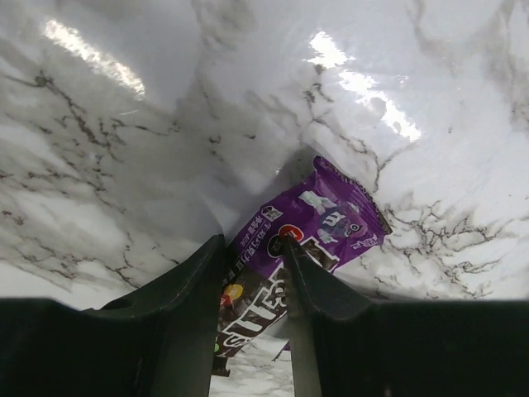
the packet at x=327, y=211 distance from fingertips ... 0.037 meters
